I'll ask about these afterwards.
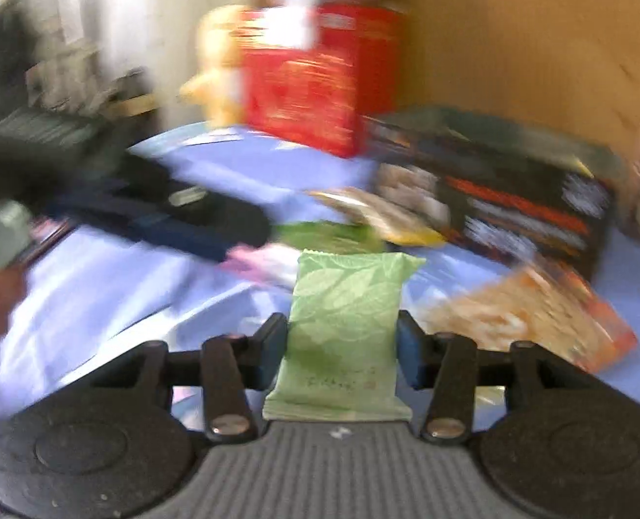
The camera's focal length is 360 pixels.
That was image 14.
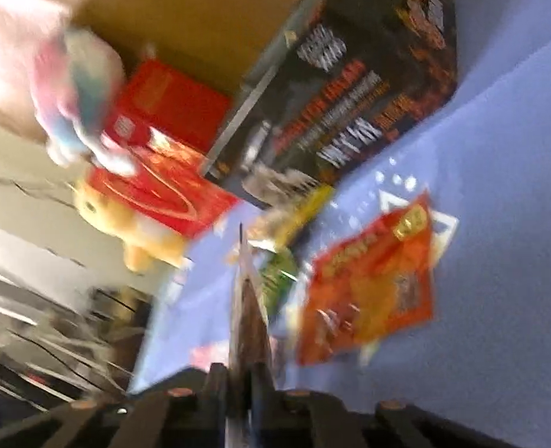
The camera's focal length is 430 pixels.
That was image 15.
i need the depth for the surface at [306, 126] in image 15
About 26.9 centimeters from the camera.
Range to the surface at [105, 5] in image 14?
Roughly 70.1 centimeters from the viewpoint.
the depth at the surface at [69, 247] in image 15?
It's about 84.0 centimeters away.
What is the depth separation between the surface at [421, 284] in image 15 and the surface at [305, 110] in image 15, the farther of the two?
My estimate is 8.3 centimeters.
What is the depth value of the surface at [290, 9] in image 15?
Looks like 44.9 centimeters.
